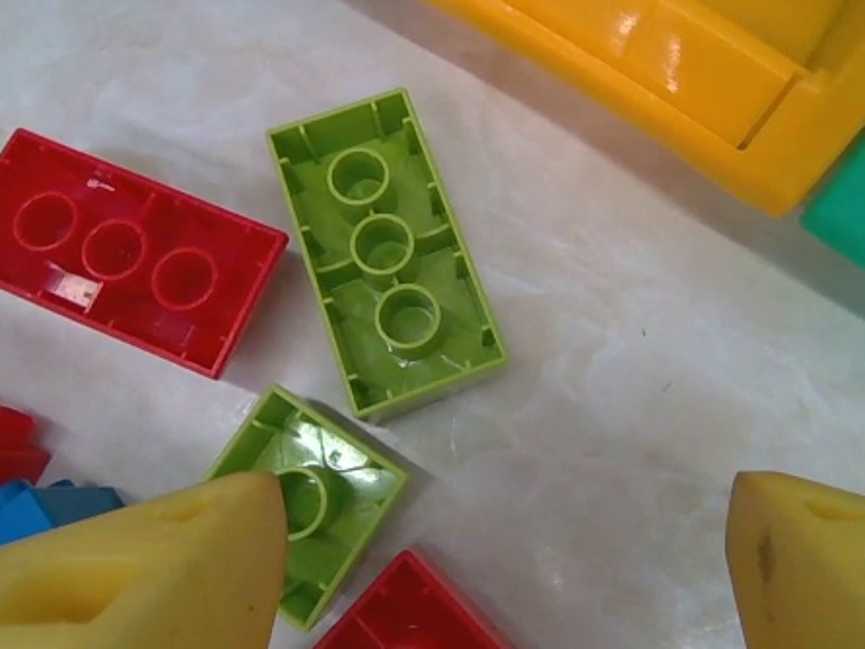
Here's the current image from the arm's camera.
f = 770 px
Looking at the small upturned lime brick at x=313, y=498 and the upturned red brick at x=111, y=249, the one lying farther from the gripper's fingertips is the upturned red brick.
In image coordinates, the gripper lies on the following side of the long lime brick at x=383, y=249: right.
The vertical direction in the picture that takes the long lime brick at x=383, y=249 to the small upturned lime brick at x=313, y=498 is down.
